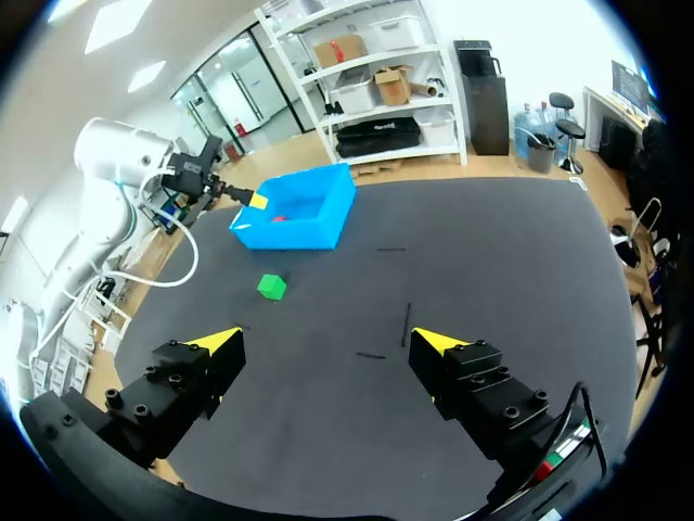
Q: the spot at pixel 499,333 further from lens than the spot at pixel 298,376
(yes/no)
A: no
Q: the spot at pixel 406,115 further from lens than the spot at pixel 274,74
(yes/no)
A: no
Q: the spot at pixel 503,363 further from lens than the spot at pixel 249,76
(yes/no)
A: no
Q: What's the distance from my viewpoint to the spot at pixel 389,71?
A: 1142 millimeters
